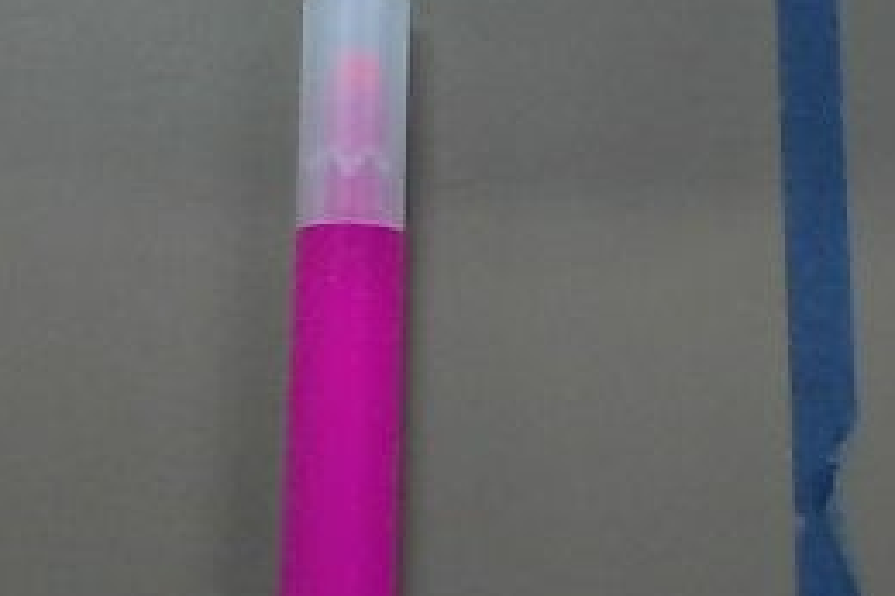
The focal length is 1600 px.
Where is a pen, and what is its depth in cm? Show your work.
Position in the image: (335, 552)
Edges: (287, 438), (400, 442)
Size in the image = sqrt((400 - 287)**2 + (442 - 438)**2) = 113 px
Actual size ~ 1.5 cm
Distance = focal length * actual size / size in the image = 1600 * 1.5 / 113 = 21.2 cm
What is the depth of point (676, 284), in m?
0.238
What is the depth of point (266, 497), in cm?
22.6
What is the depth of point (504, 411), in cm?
23.1
